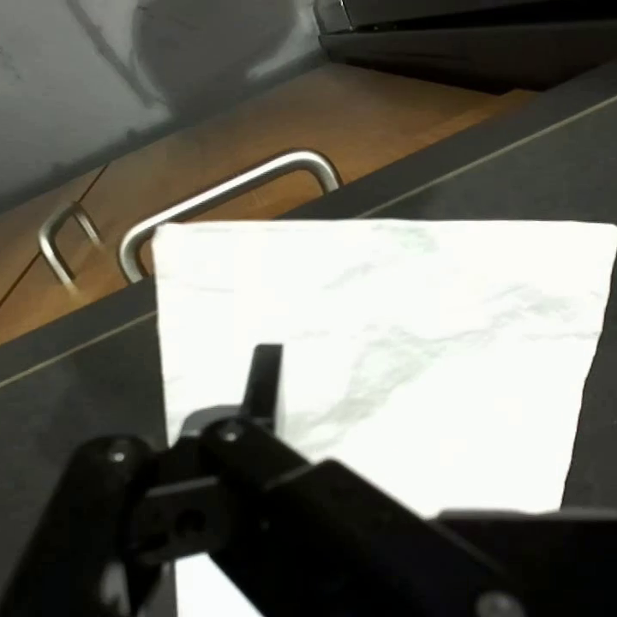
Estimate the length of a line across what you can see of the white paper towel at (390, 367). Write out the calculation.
Physical span ≈ 14.3 cm
Edges: (163, 366), (588, 369)
Apparent span = √((588 - 163)² + (369 - 366)²) = 425 px
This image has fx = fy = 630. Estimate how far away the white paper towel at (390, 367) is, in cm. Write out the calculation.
Distance = focal length × physical span / apparent span = 630 × 14.3 / 425 = 21.2 cm
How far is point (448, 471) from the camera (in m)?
0.22
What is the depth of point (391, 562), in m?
0.08
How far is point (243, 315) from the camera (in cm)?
19.2
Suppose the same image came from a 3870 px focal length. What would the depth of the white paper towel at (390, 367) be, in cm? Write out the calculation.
Distance = focal length × physical span / apparent span = 3870 × 14.3 / 425 = 130.2 cm
